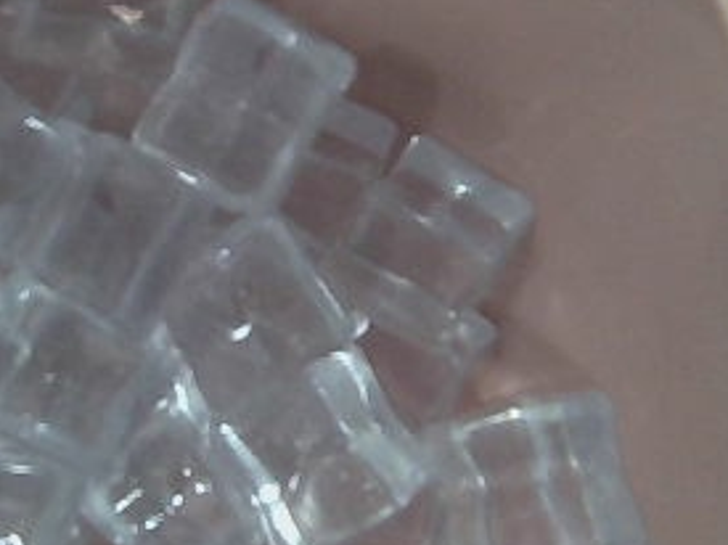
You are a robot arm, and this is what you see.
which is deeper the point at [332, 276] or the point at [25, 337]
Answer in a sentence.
It's the point at [332, 276].
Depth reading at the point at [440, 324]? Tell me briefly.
Estimated at 18.6 cm.
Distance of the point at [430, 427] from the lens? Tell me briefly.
Estimated at 18.9 cm.
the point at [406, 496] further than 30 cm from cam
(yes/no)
no
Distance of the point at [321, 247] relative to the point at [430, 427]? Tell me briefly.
Looks like 3.3 cm.
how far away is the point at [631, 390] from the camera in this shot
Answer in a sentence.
It's about 18.4 cm away.
